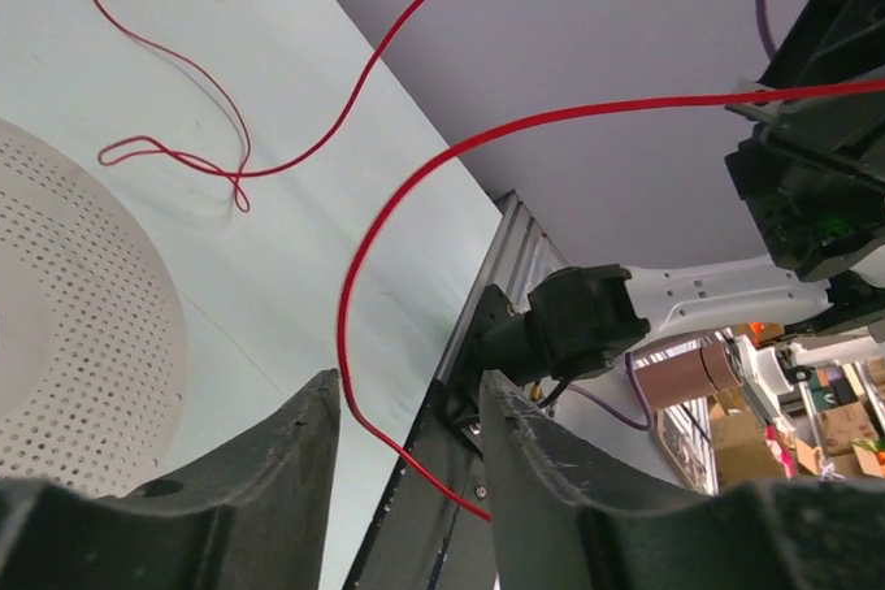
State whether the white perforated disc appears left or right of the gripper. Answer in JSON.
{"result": "left"}

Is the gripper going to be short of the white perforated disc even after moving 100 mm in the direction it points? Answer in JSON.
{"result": false}

